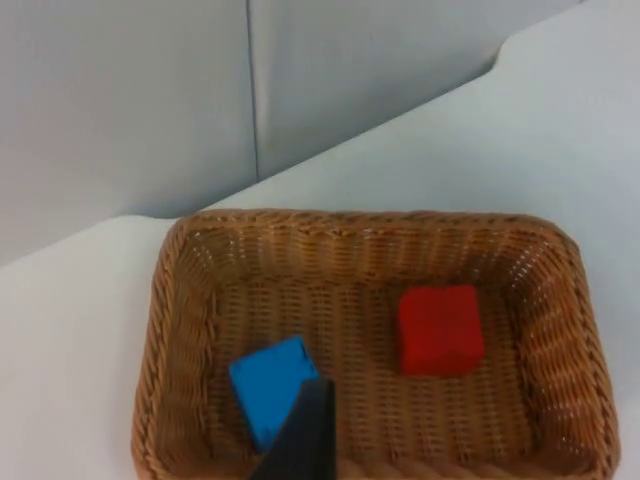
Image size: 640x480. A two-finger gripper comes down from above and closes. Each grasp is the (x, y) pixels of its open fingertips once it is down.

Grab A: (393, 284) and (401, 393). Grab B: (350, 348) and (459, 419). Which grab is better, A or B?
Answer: A

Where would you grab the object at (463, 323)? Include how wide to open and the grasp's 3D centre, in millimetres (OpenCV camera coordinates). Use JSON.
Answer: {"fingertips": [[379, 337], [483, 335]], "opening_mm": 74, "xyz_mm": [75, 59, 431]}

